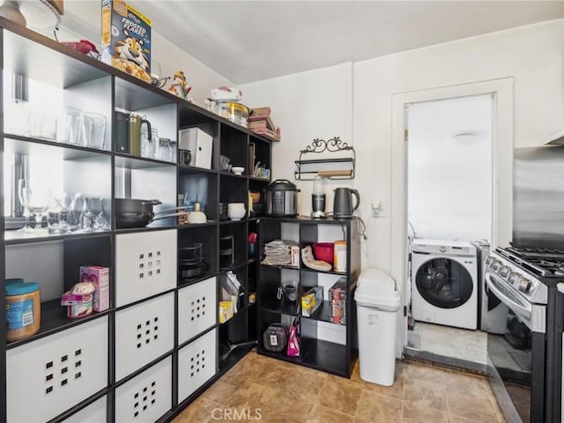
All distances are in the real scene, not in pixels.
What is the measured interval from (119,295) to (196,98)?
1732mm

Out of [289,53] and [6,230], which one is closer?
[6,230]

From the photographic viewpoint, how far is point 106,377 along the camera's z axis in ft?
4.21

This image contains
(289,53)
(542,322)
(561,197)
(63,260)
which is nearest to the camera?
(542,322)

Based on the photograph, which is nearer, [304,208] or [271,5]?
[271,5]

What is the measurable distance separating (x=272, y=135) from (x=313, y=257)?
1.19 m

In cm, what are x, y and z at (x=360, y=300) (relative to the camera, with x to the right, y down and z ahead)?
(59, 66, 193)

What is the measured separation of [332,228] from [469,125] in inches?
85.6

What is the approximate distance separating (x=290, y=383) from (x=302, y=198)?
152 centimetres

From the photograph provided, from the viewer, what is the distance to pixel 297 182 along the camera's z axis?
258 cm

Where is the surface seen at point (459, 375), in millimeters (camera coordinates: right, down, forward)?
(1353, 1253, 1962)

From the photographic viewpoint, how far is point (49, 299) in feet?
4.50

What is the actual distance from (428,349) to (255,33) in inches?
118

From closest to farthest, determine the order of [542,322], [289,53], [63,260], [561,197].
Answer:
[542,322], [63,260], [561,197], [289,53]

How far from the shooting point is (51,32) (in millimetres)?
1311

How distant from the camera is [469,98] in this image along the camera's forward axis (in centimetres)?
200

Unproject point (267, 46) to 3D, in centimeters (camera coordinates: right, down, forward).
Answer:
(-11, -133, 213)

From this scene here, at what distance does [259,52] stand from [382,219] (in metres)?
1.75

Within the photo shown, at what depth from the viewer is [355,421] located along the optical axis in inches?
61.2

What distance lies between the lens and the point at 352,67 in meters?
2.35

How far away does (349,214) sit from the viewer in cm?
209

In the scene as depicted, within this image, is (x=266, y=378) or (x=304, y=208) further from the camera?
(x=304, y=208)

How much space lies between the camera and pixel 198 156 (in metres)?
1.80
